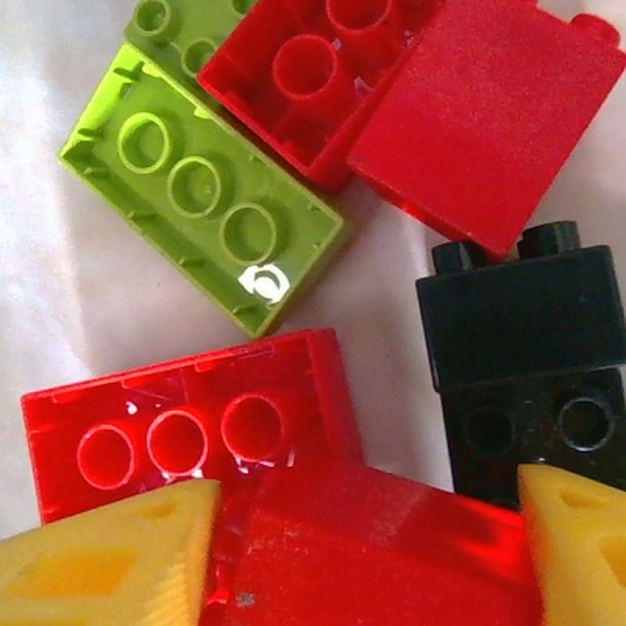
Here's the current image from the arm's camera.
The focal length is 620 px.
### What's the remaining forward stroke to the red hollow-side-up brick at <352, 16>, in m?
0.060 m

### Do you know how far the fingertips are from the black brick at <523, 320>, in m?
0.039 m

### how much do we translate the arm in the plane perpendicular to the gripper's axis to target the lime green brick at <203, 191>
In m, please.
Left by 0.032 m; up by 0.031 m

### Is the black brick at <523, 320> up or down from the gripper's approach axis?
Up

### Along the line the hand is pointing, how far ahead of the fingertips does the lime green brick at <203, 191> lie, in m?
0.058 m

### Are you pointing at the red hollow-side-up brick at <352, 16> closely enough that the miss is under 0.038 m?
No

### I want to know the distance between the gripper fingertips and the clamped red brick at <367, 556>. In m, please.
0.021 m

